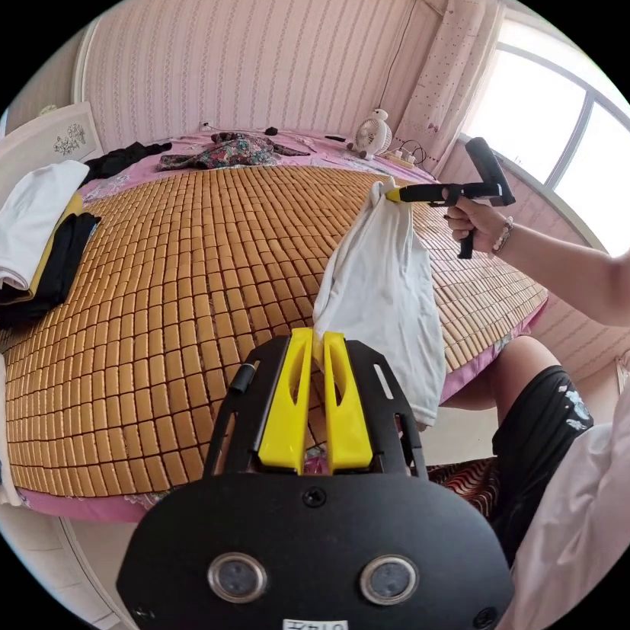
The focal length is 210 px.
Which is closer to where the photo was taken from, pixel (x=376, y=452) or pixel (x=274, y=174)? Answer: Comparing pixel (x=376, y=452) with pixel (x=274, y=174), the nearer to the camera is pixel (x=376, y=452).
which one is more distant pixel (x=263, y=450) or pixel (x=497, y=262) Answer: Of the two, pixel (x=263, y=450) and pixel (x=497, y=262), the farther is pixel (x=497, y=262).
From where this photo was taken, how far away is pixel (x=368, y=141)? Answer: The depth at pixel (x=368, y=141) is 105.3 centimetres.
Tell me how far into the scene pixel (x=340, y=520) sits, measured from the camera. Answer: From where the picture was taken, pixel (x=340, y=520) is about 3.7 centimetres away.
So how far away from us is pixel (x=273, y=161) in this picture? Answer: The depth at pixel (x=273, y=161) is 78.0 centimetres.
